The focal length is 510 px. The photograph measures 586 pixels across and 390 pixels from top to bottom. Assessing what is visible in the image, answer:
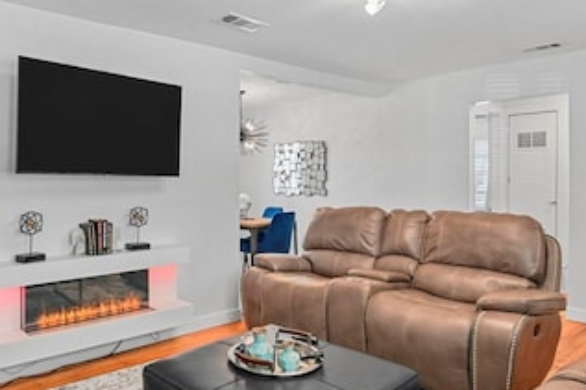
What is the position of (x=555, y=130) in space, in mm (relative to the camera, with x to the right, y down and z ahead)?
(2634, -675, 5739)

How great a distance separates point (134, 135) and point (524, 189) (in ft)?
14.2

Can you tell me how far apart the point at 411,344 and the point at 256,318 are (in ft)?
4.29

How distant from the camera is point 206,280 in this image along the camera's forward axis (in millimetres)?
4229

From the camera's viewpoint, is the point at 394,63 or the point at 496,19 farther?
the point at 394,63

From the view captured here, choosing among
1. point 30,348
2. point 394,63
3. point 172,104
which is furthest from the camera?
point 394,63

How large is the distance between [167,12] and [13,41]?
1.00 meters

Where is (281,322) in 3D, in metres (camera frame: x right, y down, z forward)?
(-0.11, 0.93, 3.76)

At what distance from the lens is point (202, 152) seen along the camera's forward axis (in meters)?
4.14

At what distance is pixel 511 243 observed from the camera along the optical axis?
343 cm

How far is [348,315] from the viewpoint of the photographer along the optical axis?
11.1 feet

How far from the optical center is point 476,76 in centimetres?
552

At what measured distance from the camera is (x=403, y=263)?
3.80 metres

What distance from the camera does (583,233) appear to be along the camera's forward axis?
499cm

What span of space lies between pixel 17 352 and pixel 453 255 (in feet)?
9.34

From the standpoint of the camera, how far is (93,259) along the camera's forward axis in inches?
127

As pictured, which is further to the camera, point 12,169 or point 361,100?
point 361,100

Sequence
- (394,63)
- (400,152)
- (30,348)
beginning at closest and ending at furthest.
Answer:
(30,348)
(394,63)
(400,152)

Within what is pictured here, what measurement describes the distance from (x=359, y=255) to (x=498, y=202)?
2.68m

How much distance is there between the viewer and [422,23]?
3805mm

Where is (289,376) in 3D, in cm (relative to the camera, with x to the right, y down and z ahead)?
(-3, 70, 200)

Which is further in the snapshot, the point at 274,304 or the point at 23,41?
the point at 274,304

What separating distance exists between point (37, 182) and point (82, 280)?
73cm
